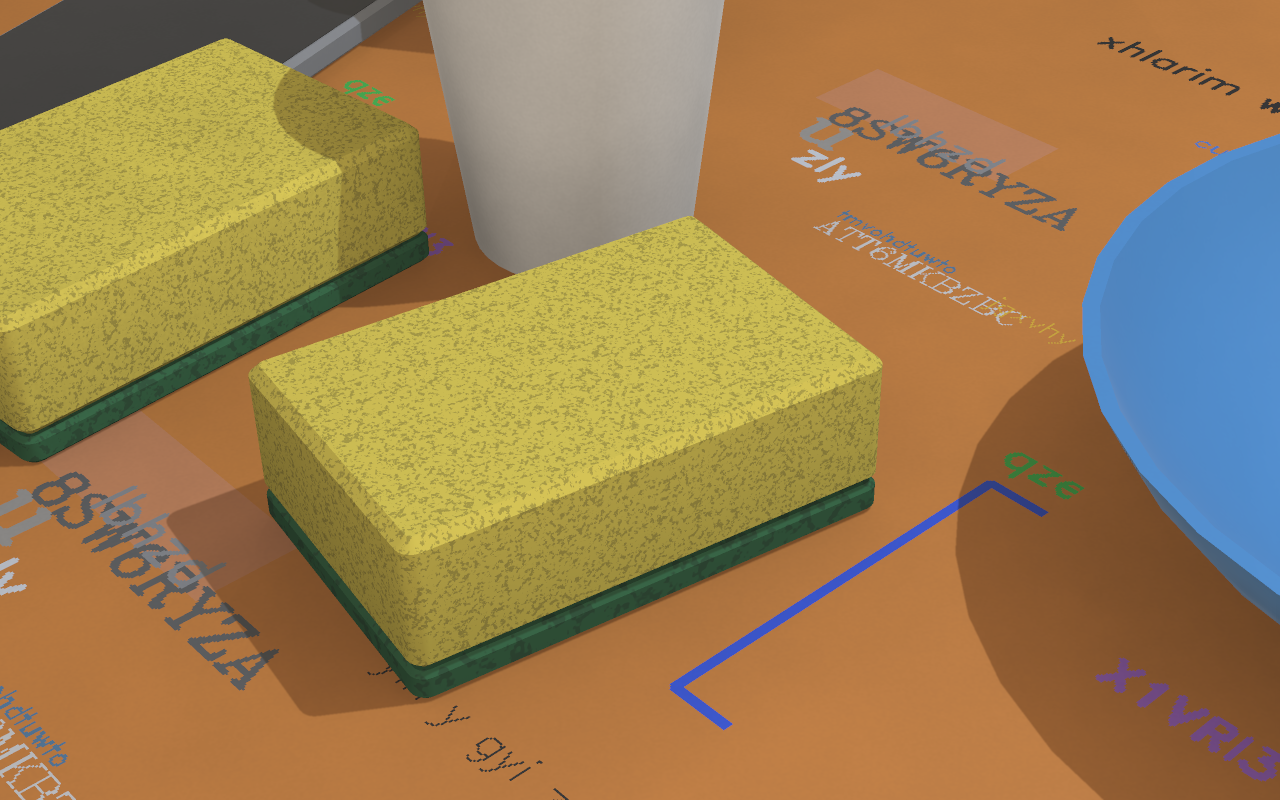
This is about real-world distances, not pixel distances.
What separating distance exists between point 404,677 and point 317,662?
0.017 metres

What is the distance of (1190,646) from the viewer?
340 mm

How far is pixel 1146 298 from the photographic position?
1.211 ft

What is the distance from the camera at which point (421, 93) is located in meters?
0.507

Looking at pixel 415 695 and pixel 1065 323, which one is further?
pixel 1065 323

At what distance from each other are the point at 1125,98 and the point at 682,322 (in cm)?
18.5

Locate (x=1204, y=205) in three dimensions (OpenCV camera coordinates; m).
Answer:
(0.106, -0.036, 0.386)

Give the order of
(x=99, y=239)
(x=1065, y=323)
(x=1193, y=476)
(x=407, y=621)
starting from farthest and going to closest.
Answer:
(x=1065, y=323), (x=99, y=239), (x=1193, y=476), (x=407, y=621)

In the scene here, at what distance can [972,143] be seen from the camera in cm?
48.1

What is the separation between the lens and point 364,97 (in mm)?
505

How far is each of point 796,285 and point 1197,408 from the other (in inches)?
3.83

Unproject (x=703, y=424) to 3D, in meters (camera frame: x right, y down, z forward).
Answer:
(0.010, 0.004, 0.338)

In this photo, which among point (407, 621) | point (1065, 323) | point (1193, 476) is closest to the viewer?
point (407, 621)

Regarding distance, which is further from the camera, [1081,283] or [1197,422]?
[1081,283]

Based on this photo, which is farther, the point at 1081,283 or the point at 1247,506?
the point at 1081,283

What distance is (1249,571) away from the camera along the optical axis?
0.964 ft

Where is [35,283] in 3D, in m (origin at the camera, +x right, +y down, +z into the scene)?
(-0.111, -0.021, 0.377)

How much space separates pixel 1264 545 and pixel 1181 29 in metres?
0.221

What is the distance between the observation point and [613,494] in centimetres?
33.2

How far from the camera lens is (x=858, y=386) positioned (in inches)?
13.84

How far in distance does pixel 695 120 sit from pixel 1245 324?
0.384 feet

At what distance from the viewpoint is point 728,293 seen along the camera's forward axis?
0.369 meters

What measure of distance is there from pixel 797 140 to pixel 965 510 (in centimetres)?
14.1
